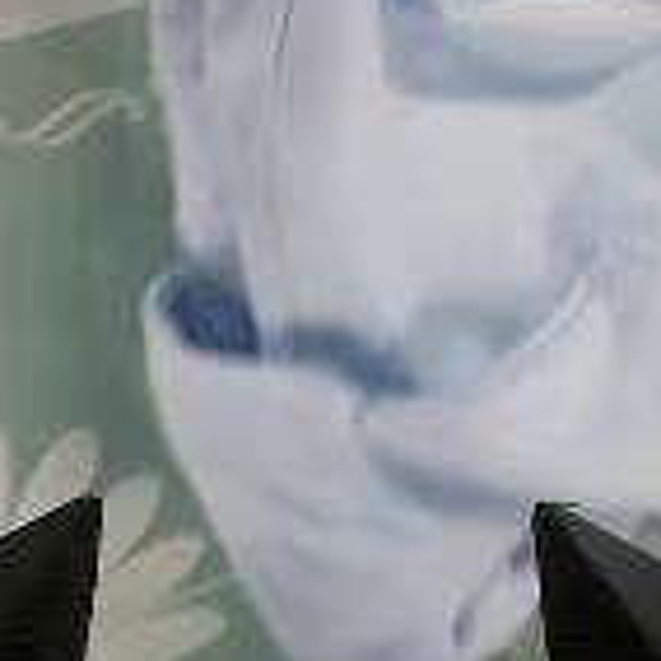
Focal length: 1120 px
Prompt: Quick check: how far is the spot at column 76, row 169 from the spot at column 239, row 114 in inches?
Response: roughly 1.5 inches

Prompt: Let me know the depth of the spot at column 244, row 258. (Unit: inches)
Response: roughly 10.1 inches

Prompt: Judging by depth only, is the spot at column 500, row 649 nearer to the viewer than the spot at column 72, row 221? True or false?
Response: false

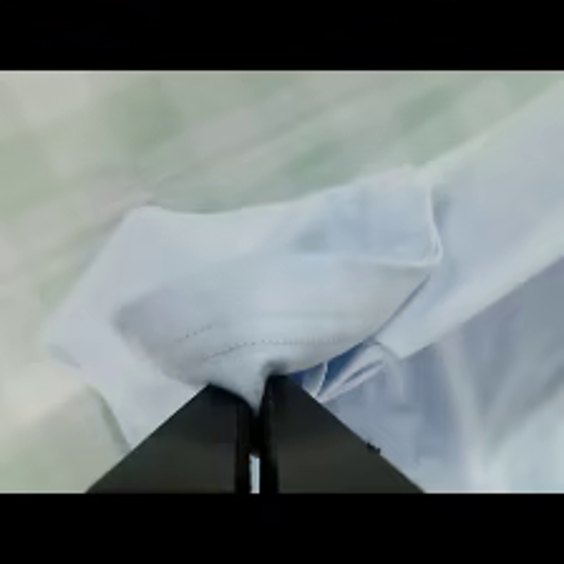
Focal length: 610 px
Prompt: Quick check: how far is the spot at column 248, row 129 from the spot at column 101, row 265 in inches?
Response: roughly 4.5 inches

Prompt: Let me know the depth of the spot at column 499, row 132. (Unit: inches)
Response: roughly 14.8 inches

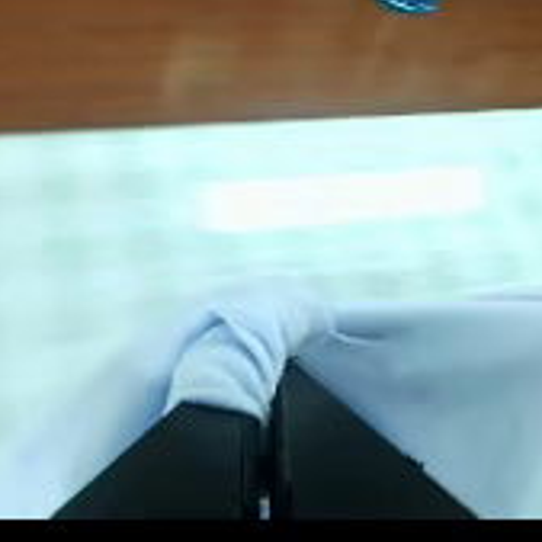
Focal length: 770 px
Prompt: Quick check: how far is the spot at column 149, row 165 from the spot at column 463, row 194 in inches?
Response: roughly 14.1 inches

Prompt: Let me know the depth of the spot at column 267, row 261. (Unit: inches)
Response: roughly 30.2 inches

